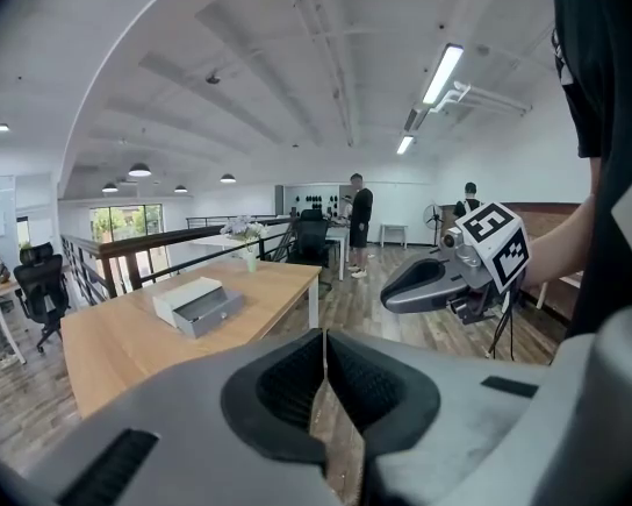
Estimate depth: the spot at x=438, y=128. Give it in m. 3.23 metres
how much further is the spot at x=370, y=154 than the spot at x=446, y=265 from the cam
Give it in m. 4.93 metres
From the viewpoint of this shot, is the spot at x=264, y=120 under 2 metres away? No
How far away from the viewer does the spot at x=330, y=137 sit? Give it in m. 4.99 metres
